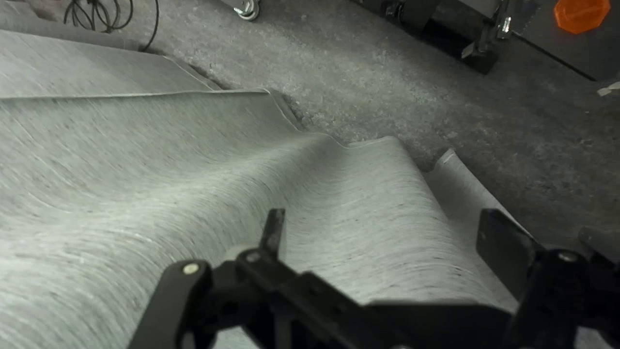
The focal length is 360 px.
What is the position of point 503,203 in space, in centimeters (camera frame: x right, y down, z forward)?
(77.6, 11.3, 143.8)

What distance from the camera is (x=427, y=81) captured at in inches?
55.35

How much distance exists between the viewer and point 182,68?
1392 mm

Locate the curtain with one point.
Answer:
[184,194]

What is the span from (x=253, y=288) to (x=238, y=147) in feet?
2.340

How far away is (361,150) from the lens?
116.0 cm

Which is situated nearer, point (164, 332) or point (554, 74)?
point (164, 332)

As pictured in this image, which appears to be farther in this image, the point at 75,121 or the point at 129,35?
the point at 129,35

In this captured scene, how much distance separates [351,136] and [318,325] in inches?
57.12

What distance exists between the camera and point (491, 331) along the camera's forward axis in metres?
0.085

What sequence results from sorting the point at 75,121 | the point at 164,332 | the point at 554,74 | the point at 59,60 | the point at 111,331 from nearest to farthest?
the point at 164,332, the point at 111,331, the point at 75,121, the point at 59,60, the point at 554,74

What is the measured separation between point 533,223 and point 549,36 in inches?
44.66

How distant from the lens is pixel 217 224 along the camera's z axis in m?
0.364

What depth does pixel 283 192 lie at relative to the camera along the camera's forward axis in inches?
22.47

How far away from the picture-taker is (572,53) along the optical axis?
51.6cm

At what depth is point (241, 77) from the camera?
1566 mm

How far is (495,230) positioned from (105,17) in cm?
201.2

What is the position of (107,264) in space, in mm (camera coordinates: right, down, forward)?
(-141, 62, 246)
